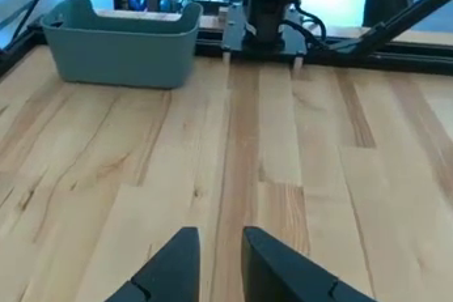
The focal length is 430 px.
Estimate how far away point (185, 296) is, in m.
0.07
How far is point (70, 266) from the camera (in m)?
0.34
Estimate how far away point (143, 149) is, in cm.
47.3
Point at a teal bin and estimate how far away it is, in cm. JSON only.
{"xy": [111, 51], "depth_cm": 55.9}
